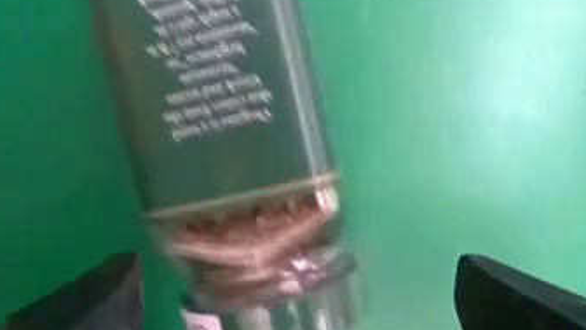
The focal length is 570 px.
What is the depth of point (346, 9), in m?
0.149
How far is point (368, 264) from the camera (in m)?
0.159
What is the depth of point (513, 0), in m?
0.144
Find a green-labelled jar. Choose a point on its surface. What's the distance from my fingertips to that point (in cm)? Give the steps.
Where the fingertips would meet: pixel (307, 273), depth ≈ 10.9 cm
Green-labelled jar: pixel (208, 98), depth ≈ 11.3 cm
Forward = object depth - fingertip depth = 11.3 - 10.9 = 0.4 cm
Right of the fingertips ≈ -1.9 cm
Down from the fingertips ≈ -3.4 cm
Straight-line distance = √(forward² + right² + down²) = √(0.4² + (-1.9)² + (-3.4)²) = 3.9 cm
